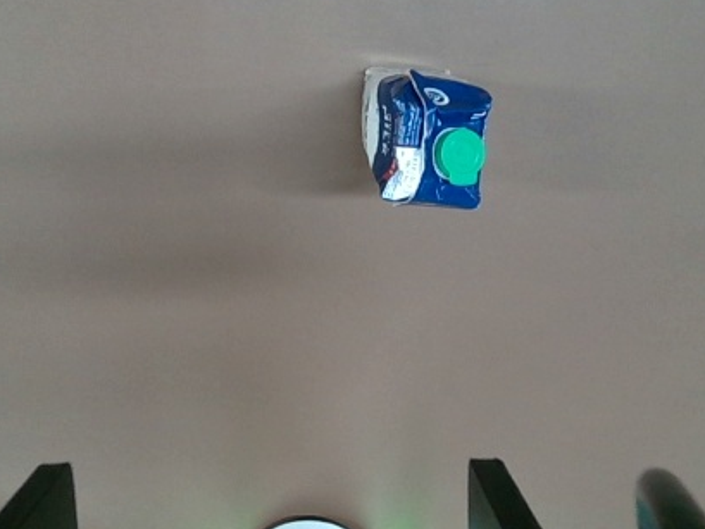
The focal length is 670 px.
(1) What distance is the point at (347, 292) from the camera at? [m] Round it. Answer in JSON.
Solution: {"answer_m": 0.66}
(2) What distance is the point at (567, 140) from the camera at? [m] Round it. Answer in JSON.
Solution: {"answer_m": 0.62}
(3) What distance is the point at (295, 223) from the camera at? [m] Round it. Answer in JSON.
Solution: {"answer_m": 0.63}
(4) What distance is the point at (252, 157) from the camera at? [m] Round it. Answer in JSON.
Solution: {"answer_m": 0.61}
(5) What distance is the point at (38, 243) from the camera at? [m] Round it. Answer in JSON.
Solution: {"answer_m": 0.62}
(6) What distance is the point at (126, 80) from the camera at? [m] Round it. Answer in JSON.
Solution: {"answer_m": 0.58}
